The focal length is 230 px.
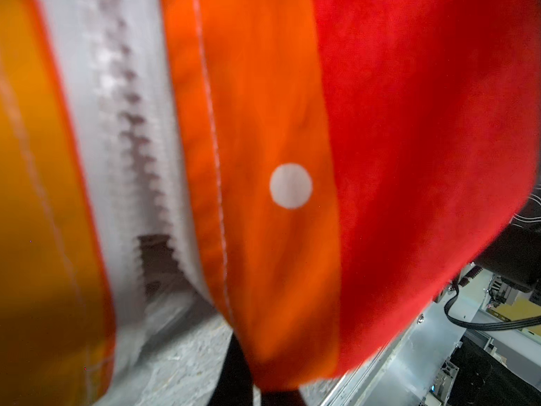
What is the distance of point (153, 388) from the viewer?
0.310 feet

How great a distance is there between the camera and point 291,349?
7.2 centimetres

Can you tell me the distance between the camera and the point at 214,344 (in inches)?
4.24

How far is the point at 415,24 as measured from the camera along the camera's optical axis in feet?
0.17

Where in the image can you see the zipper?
(132, 120)

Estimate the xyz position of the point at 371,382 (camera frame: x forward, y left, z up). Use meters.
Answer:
(0.280, -0.113, -0.188)

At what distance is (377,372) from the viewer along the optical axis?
283 mm

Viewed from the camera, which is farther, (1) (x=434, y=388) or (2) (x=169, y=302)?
(1) (x=434, y=388)

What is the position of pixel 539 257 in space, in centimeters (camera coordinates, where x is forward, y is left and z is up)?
(28.0, -30.0, -5.7)

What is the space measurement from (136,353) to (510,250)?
0.39m

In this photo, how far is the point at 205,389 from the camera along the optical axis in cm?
11.4

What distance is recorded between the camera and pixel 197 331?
0.10m

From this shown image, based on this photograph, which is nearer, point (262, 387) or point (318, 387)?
point (262, 387)

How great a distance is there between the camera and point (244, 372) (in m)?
0.07

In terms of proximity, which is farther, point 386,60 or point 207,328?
point 207,328

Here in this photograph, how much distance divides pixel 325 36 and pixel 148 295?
0.09m
